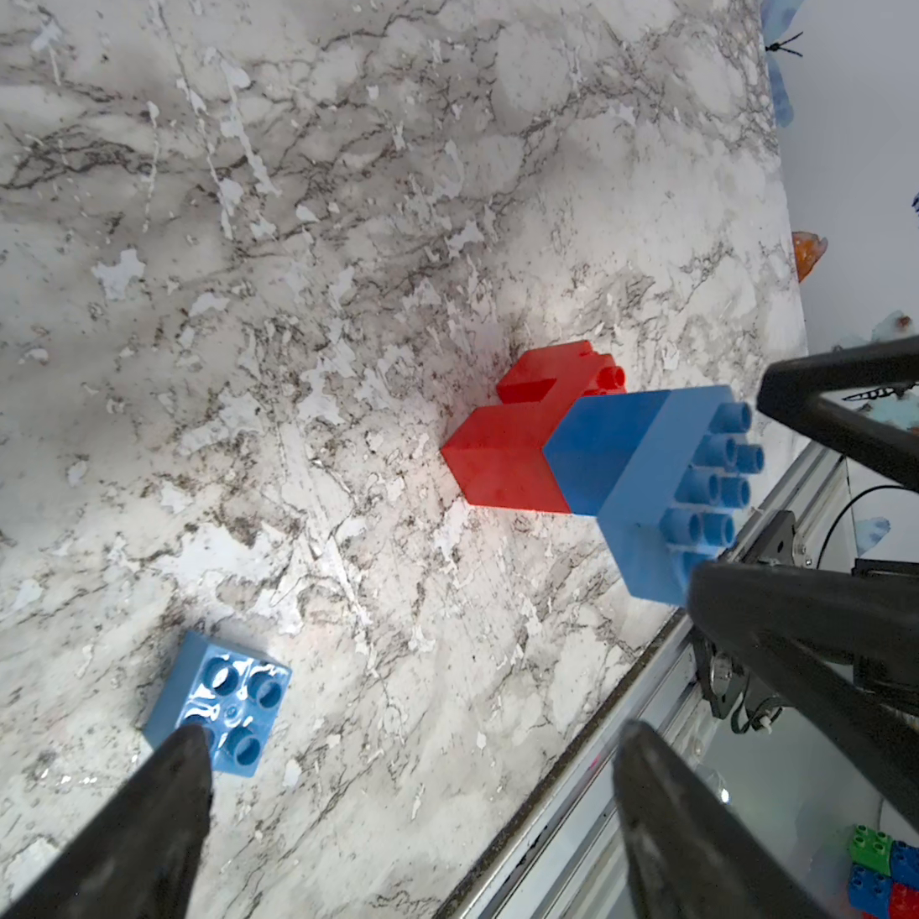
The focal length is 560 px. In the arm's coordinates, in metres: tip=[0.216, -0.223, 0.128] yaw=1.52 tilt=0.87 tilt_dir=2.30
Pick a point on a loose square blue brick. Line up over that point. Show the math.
Loose square blue brick: pixel (223, 701)
Where the gripper would land: (172, 618)
Gap right in the image ≈ 0.010 m
Gap up in the image ≈ -0.022 m
Image right, in the arm's axes = (cos(yaw), sin(yaw)) = (cos(1.52), sin(1.52)) = (0.051, 0.999)
Image up, in the arm's axes = (-sin(yaw), cos(yaw)) = (-0.999, 0.051)
Move = gap right * image right + gap up * image up = 0.010 * (0.051, 0.999) + (-0.022) * (-0.999, 0.051) = (0.022, 0.009) m
New position = tip + move = (0.216, -0.223) + (0.022, 0.009) = (0.238, -0.214) m
Length of the move = sqrt(0.022^2 + 0.009^2) = 0.024 m
Lined up to begin with (within 0.02 m)? 0.024 >= 0.02, so no
